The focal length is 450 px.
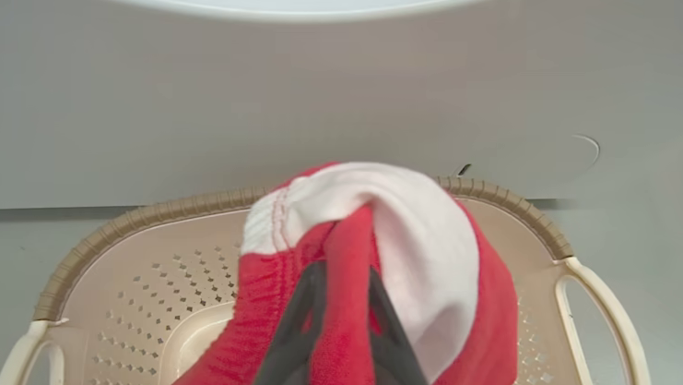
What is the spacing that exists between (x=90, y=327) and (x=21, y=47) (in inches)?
5.60

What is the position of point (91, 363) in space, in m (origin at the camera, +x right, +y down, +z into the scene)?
(-0.135, 0.093, 0.244)

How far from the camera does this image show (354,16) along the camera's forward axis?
0.647 ft

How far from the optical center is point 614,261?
0.416 m

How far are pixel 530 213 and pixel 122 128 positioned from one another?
23.2 centimetres

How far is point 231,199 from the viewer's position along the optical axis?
0.819 ft

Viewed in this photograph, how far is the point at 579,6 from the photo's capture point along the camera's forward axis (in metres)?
0.202

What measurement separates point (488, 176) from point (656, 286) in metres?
0.203

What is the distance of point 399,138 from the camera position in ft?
0.970

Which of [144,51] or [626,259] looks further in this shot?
[626,259]

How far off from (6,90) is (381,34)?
0.582ft

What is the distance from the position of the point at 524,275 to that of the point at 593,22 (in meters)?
0.141

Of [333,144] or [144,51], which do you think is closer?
[144,51]

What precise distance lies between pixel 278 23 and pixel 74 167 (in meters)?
0.178

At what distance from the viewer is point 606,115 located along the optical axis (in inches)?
11.83

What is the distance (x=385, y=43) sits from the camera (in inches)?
8.38

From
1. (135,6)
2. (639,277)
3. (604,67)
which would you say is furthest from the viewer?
(639,277)

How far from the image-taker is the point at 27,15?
0.574 ft

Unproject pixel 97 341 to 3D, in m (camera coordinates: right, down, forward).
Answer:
(-0.135, 0.082, 0.249)

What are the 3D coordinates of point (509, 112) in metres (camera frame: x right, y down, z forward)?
(0.104, -0.050, 0.281)

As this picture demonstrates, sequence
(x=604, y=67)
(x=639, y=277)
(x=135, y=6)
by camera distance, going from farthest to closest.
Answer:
(x=639, y=277), (x=604, y=67), (x=135, y=6)

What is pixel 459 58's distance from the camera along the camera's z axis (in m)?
0.229
